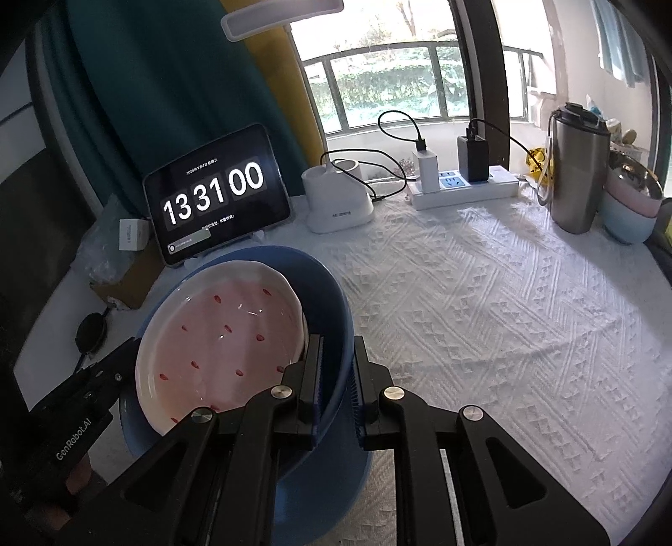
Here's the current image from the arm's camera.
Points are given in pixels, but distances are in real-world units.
1. Please compute the straight-line distance between the point at (355, 346) and the point at (489, 135).
52.6 cm.
2. Please compute the straight-line distance between the point at (483, 137) and the point at (311, 177).
37.1 cm.
3. Please compute the straight-line distance between the point at (138, 372) and the point at (438, 418).
16.5 cm.
4. distance camera the point at (430, 399)
17.3 cm.
